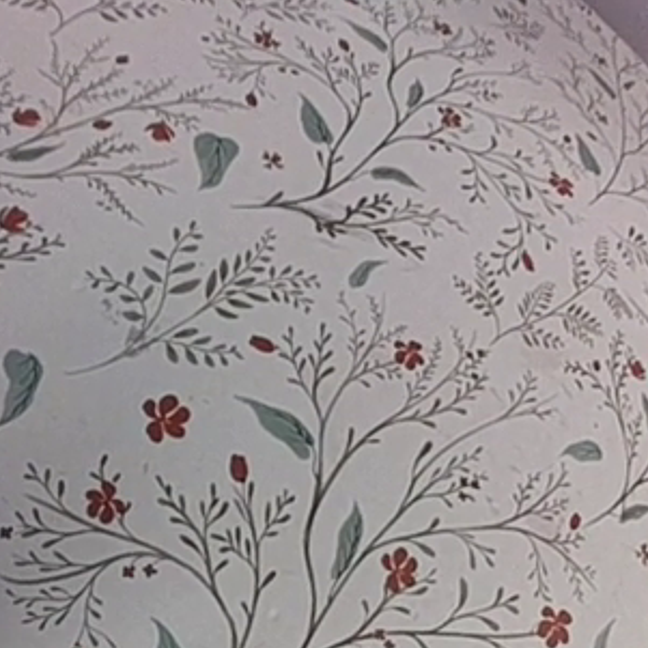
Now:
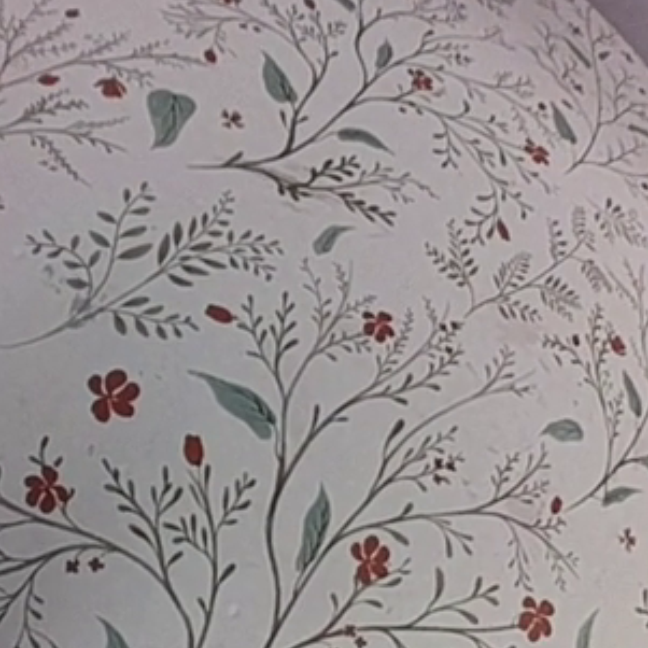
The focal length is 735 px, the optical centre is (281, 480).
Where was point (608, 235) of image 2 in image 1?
[630, 263]
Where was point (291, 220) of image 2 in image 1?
[328, 256]
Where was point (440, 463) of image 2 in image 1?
[465, 482]
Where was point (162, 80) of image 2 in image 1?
[207, 124]
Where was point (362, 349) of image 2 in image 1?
[393, 376]
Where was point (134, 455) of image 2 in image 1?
[185, 472]
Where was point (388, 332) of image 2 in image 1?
[418, 360]
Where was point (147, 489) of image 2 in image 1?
[196, 503]
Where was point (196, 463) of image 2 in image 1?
[241, 480]
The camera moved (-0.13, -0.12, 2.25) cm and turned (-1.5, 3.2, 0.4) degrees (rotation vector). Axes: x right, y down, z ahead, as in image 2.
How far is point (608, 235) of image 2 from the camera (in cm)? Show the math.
Same point in image 1: (630, 263)
Lens distortion: too large to triangulate
Estimated depth ≈ 35.8 cm
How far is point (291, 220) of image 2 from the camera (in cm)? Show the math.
Same point in image 1: (328, 256)
Lens distortion: too large to triangulate
Estimated depth ≈ 26.3 cm
